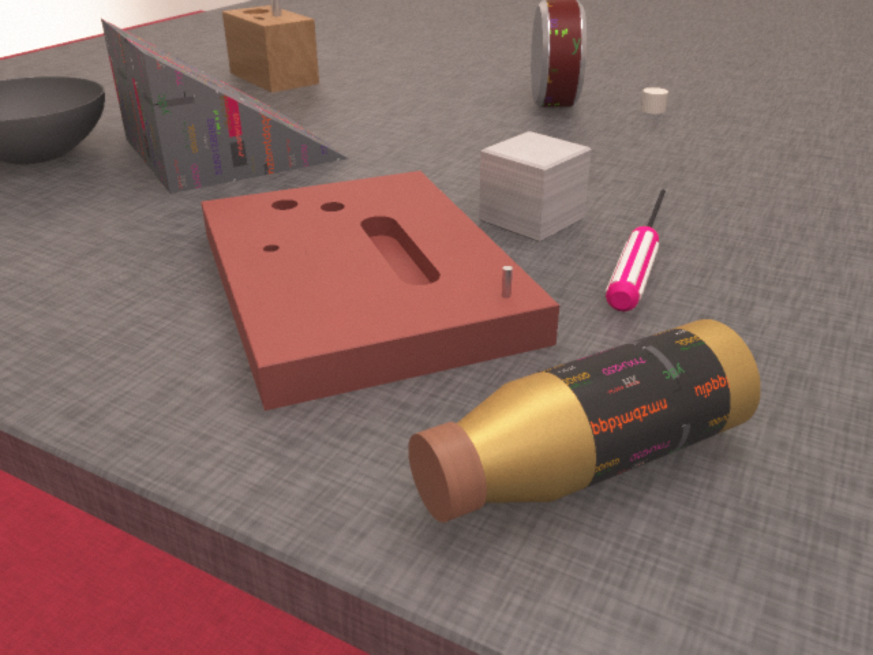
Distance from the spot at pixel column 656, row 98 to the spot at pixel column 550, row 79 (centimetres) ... 9.5 centimetres
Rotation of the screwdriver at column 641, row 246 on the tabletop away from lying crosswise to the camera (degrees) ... 69 deg
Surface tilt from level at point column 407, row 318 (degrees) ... 0 deg
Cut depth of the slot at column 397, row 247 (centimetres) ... 1.2 centimetres
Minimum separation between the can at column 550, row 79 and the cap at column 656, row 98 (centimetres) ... 5.5 centimetres
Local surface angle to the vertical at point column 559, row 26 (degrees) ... 43 deg
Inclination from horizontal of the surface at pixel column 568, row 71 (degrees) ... 85 deg
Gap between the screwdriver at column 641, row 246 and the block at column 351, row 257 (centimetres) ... 3.8 centimetres
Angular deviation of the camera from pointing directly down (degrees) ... 58 deg
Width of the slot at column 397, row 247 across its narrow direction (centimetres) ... 2.0 centimetres
